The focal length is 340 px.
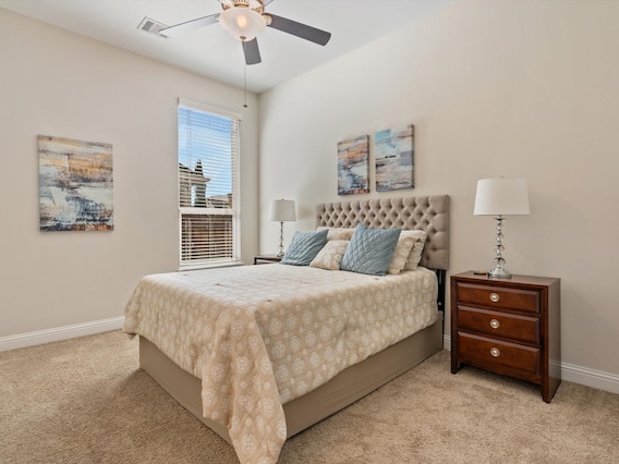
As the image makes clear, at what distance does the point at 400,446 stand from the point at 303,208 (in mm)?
3210

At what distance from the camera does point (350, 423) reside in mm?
1971

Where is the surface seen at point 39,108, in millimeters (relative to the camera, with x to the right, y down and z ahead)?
(-2646, -1212, 3359)

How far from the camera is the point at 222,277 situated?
103 inches

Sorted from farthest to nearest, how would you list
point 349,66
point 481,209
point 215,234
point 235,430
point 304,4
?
1. point 215,234
2. point 349,66
3. point 304,4
4. point 481,209
5. point 235,430

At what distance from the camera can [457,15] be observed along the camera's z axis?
10.1 ft

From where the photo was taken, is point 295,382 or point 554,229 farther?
point 554,229

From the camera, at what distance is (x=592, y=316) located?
2.43 metres

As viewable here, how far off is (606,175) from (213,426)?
2.99 meters

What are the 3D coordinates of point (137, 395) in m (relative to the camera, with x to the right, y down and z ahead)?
(-1.15, 1.10, 2.30)

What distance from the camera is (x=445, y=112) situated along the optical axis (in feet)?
10.4

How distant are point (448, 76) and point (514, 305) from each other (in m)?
2.09

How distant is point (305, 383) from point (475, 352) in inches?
56.8

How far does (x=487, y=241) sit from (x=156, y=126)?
3831mm

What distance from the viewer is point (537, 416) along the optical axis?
2.03 metres

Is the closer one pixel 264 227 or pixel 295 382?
pixel 295 382

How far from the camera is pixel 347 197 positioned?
406 cm

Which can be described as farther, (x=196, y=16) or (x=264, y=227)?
(x=264, y=227)

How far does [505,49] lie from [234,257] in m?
3.97

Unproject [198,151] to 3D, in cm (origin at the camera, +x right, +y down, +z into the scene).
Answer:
(-148, -107, 458)

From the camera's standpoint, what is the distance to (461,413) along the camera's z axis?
207cm

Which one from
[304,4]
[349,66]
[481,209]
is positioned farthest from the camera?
[349,66]

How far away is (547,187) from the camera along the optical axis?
260 cm
